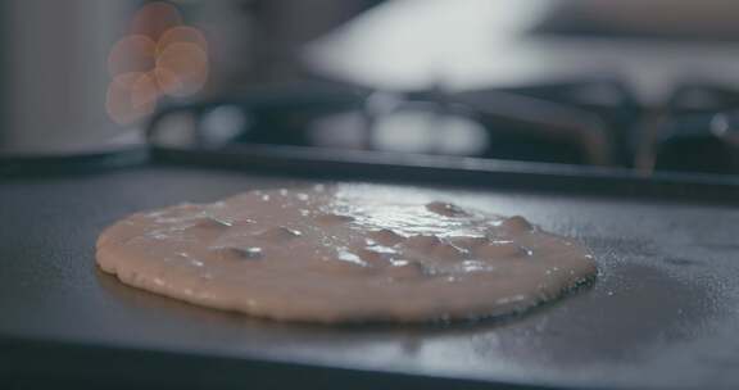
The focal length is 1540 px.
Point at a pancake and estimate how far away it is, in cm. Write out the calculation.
Location: (343, 258)
Opposite edges: (96, 246), (593, 266)
Size in the image = √((593 − 96)² + (266 − 246)²) = 497 px
Real size ≈ 12.5 cm
Depth = focal length × real size ÷ size in the image = 1540 × 12.5 ÷ 497 = 38.7 cm
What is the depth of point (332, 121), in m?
0.56
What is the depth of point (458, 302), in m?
0.37
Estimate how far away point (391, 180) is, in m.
0.46
